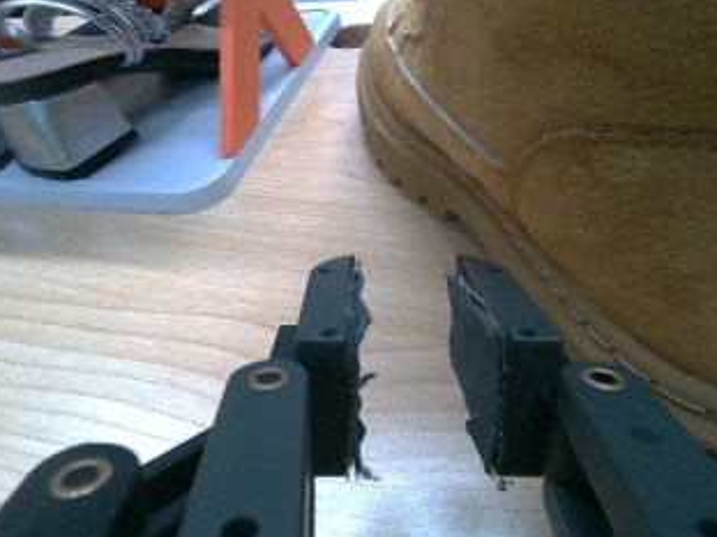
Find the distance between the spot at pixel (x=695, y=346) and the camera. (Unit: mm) About 102 mm.
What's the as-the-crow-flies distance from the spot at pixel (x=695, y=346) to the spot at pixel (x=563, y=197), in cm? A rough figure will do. Around 4 cm, point to point.
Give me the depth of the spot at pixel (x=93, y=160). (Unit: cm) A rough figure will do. 27 cm.
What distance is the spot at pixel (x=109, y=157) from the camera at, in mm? Depth: 274 mm.
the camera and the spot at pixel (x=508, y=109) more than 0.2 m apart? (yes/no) no
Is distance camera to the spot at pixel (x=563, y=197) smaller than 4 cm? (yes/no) no
